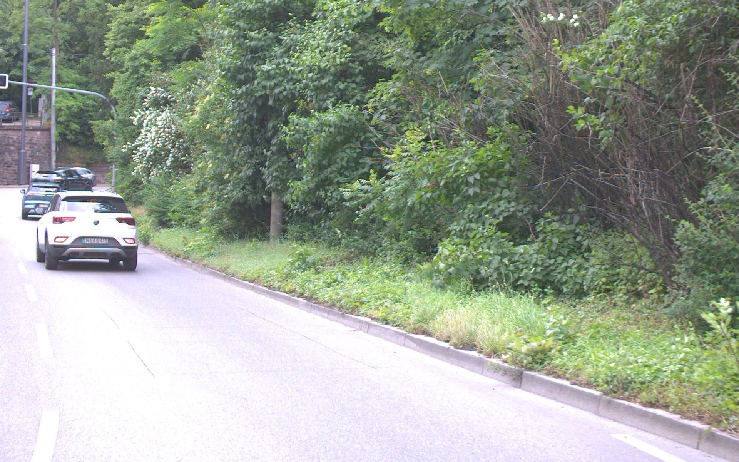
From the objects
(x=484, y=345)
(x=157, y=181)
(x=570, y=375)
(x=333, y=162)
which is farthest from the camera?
(x=157, y=181)

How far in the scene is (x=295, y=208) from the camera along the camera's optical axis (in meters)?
26.8

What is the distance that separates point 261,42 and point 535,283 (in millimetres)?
10965

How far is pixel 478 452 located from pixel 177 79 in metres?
35.7

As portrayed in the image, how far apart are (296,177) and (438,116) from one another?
6503mm

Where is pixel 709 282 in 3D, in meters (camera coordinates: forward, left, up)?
(10.92, -2.83, -0.46)

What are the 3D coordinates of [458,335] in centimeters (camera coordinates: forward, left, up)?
(1274, -88, -105)

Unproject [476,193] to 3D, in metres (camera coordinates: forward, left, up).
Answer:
(15.99, -1.33, 0.40)

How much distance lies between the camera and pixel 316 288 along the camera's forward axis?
18.5 m

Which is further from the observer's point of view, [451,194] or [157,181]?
[157,181]

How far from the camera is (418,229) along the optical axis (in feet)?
59.5

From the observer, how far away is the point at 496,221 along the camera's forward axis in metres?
15.8

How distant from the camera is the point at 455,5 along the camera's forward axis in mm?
18498

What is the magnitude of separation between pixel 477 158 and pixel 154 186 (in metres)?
34.0

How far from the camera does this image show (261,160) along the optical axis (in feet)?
88.0

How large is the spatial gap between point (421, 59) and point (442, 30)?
8.93 ft

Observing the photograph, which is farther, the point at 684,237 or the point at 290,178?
the point at 290,178

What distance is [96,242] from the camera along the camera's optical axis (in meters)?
24.7

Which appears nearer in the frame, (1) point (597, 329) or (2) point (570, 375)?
(2) point (570, 375)

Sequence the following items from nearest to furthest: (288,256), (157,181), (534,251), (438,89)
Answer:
1. (534,251)
2. (438,89)
3. (288,256)
4. (157,181)

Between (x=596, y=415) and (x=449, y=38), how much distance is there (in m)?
12.1

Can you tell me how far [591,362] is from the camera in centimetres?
1035

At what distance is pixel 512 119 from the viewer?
1684 centimetres
